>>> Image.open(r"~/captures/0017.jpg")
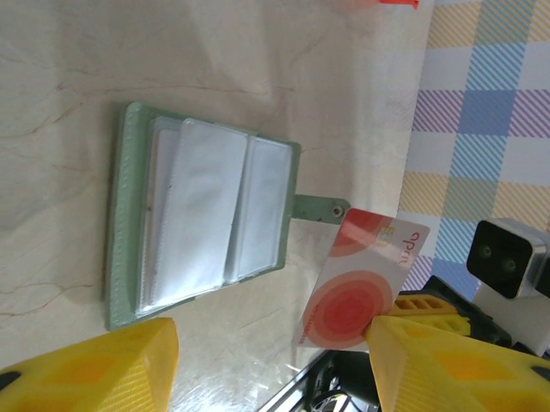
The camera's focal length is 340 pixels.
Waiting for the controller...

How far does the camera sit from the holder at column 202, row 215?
179 mm

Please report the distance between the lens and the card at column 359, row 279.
181 mm

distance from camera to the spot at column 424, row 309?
209 mm

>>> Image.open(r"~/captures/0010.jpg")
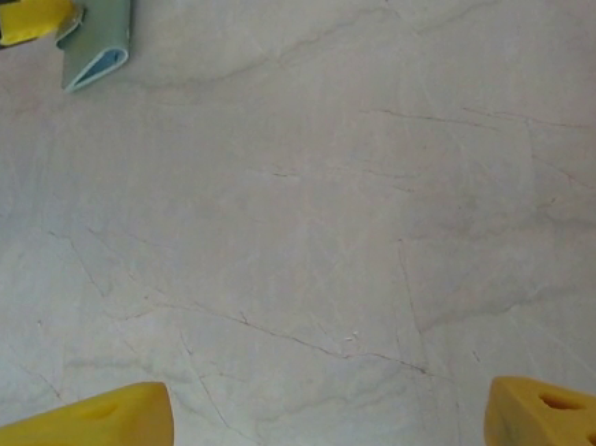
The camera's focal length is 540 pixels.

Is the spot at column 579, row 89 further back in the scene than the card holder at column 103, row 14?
no

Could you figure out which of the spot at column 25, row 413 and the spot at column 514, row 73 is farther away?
the spot at column 25, row 413

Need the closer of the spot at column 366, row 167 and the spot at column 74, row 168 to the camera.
the spot at column 366, row 167

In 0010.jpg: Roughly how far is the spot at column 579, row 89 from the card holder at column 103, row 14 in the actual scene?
331 mm

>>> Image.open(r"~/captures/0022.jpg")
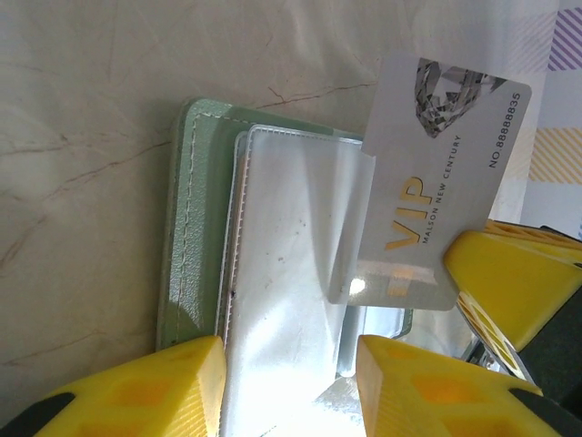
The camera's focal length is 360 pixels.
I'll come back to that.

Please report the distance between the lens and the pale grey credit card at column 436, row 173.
121 mm

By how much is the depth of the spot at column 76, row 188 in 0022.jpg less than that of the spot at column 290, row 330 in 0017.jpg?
270 mm

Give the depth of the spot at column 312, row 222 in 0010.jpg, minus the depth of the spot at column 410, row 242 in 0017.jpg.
93 mm

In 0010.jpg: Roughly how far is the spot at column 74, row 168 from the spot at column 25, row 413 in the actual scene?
167 mm

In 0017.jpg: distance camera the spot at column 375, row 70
417 mm

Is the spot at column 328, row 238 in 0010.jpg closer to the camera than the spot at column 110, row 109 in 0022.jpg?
no

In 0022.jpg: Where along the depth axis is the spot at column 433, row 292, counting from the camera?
139 mm

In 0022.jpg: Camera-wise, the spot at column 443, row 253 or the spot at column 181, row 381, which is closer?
the spot at column 181, row 381

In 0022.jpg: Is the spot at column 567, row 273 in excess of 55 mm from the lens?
yes

